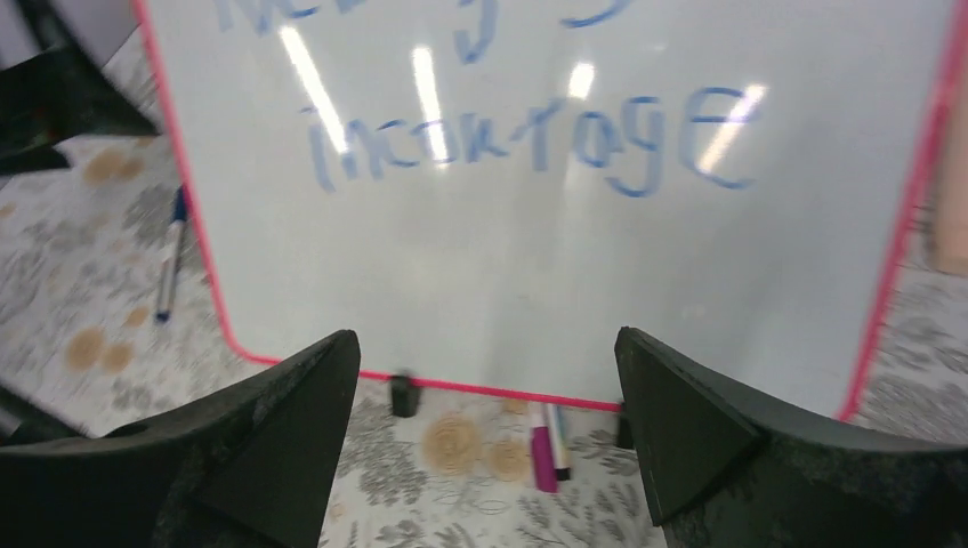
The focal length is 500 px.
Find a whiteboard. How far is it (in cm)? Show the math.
Location: (499, 177)
Edges: (193, 207), (902, 207)
Apparent size = 902 − 193 = 709 px
True size ≈ 40.8 cm
Depth = focal length × true size / apparent size = 500 × 40.8 / 709 = 28.8 cm
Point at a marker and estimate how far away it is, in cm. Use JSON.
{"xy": [176, 228], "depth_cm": 47.6}
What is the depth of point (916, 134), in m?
0.214
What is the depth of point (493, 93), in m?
0.253
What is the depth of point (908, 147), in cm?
21.7
